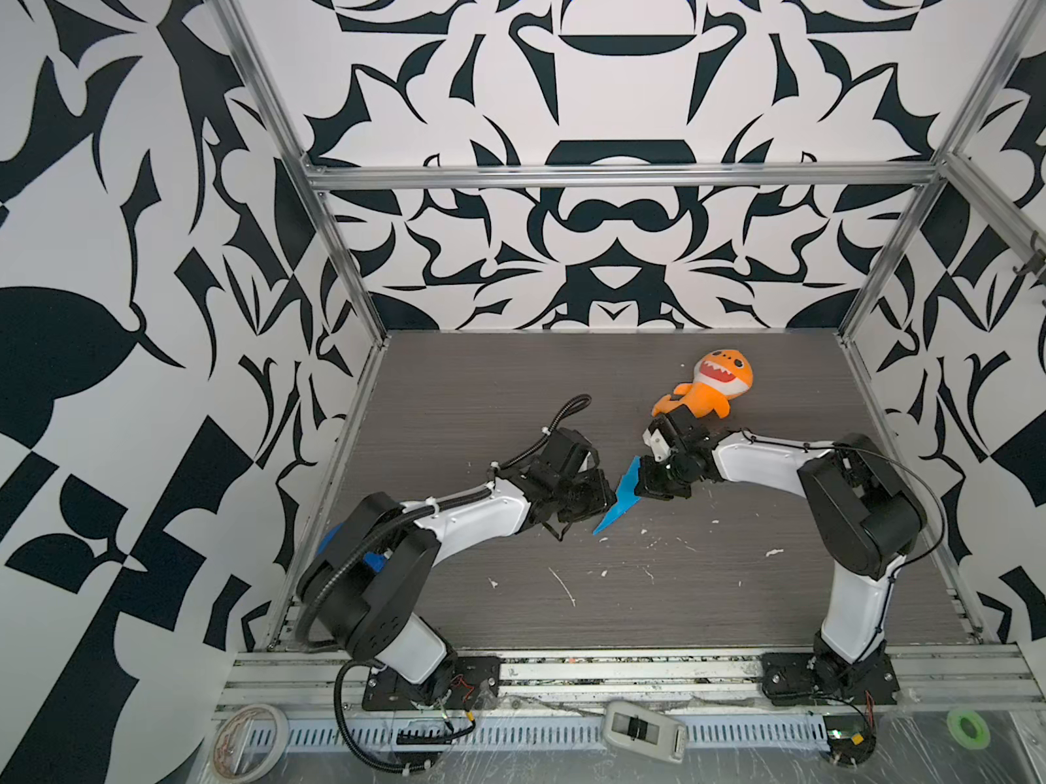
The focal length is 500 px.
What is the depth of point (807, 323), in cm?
128.3
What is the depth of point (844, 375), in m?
1.207
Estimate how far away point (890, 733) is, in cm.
71.5
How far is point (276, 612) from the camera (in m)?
0.865
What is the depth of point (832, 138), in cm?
92.8
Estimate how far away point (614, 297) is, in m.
1.219
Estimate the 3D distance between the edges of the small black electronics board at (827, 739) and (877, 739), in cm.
6.5
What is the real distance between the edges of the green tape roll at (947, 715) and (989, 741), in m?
0.056
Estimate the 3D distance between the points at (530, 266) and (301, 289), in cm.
47.0
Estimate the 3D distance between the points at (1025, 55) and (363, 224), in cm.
121.8
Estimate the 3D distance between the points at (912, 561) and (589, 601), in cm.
50.0
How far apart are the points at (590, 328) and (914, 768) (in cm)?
101.4
